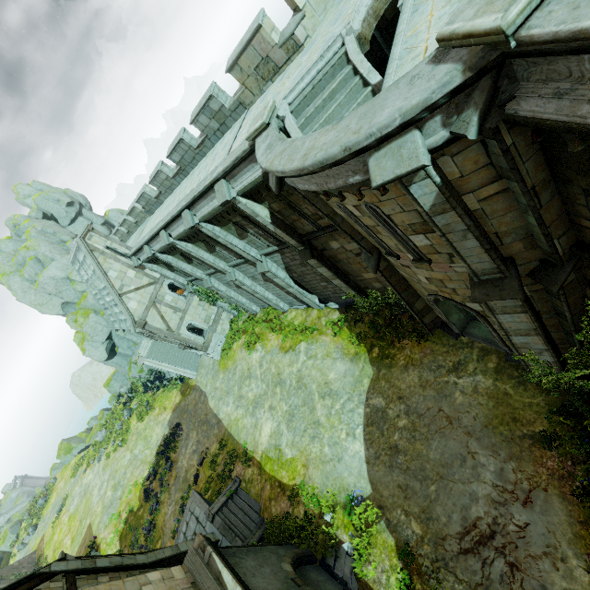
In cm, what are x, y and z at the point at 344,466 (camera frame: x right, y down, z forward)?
(222, 775, 1329)

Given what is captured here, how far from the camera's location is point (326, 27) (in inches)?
343

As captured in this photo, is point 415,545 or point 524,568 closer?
point 524,568

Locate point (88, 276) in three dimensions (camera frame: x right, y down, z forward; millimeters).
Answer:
(-17046, -1564, 24406)

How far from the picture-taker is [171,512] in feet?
72.0

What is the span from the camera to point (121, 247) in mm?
22469

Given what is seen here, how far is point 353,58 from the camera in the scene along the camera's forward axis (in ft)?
23.6

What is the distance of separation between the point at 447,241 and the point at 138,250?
2051cm

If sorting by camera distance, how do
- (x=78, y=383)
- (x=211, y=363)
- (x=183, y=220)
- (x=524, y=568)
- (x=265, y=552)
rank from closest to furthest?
(x=524, y=568)
(x=265, y=552)
(x=183, y=220)
(x=211, y=363)
(x=78, y=383)

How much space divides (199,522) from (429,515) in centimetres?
1368

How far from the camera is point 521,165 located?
4.32 meters

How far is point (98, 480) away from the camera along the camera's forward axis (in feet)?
108

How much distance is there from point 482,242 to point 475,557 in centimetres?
989

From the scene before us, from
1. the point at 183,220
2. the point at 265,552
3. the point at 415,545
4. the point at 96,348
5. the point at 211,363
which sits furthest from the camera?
the point at 96,348

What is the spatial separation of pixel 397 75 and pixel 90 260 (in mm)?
23033

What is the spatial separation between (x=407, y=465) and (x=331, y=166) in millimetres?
11678

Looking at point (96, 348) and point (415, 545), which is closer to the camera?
point (415, 545)

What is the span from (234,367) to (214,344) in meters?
3.22

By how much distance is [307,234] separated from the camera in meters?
13.1

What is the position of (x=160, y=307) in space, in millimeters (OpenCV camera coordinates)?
(-10856, 1007, 23875)

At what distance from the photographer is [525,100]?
11.3 feet

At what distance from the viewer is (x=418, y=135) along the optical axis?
4012mm

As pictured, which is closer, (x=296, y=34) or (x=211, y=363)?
(x=296, y=34)
